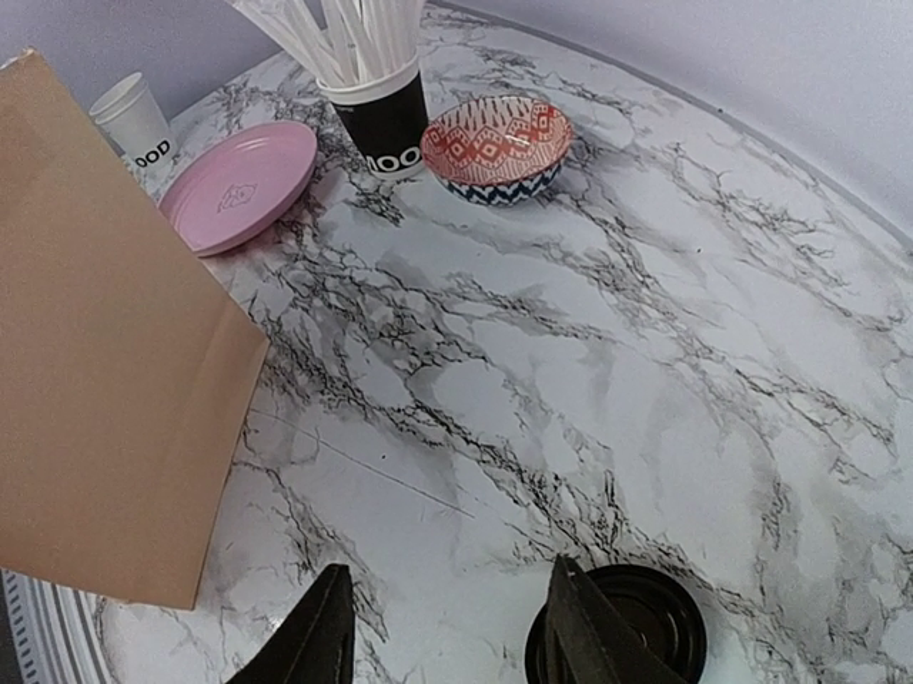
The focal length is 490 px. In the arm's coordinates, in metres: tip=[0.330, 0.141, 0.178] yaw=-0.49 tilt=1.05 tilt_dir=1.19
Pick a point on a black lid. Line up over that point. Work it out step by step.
Black lid: pixel (654, 604)
Spot straight below the gripper: (506, 609)
Offset right in the picture ≈ 0.075 m
Offset up in the picture ≈ -0.007 m
Picture right, in the arm's axes = (cos(yaw), sin(yaw)) = (cos(-0.49), sin(-0.49)) = (0.882, -0.471)
Picture up, in the arm's axes = (-sin(yaw), cos(yaw)) = (0.471, 0.882)
Move = offset right × picture right + offset up × picture up = 0.075 × (0.882, -0.471) + (-0.007) × (0.471, 0.882) = (0.063, -0.041) m
Goal = tip + move = (0.330, 0.141) + (0.063, -0.041) = (0.393, 0.100) m
Distance to move = √(0.063² + (-0.041)²) = 0.075 m
Lined up before the move (within 0.02 m)? 0.075 ≥ 0.02, so no
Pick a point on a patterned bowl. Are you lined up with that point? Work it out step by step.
Patterned bowl: pixel (495, 150)
Spot straight below the gripper: (506, 609)
Offset right in the picture ≈ 0.019 m (as if seen from straight overhead; perspective puts the point's pixel left of the landing spot)
Offset up in the picture ≈ 0.350 m
Picture right, in the arm's axes = (cos(yaw), sin(yaw)) = (cos(-0.49), sin(-0.49)) = (0.882, -0.471)
Picture up, in the arm's axes = (-sin(yaw), cos(yaw)) = (0.471, 0.882)
Move = offset right × picture right + offset up × picture up = 0.019 × (0.882, -0.471) + 0.350 × (0.471, 0.882) = (0.182, 0.300) m
Goal = tip + move = (0.330, 0.141) + (0.182, 0.300) = (0.512, 0.441) m
Distance to move = √(0.182² + 0.300²) = 0.351 m
Lined up (within 0.02 m)? 0.351 ≥ 0.02, so no
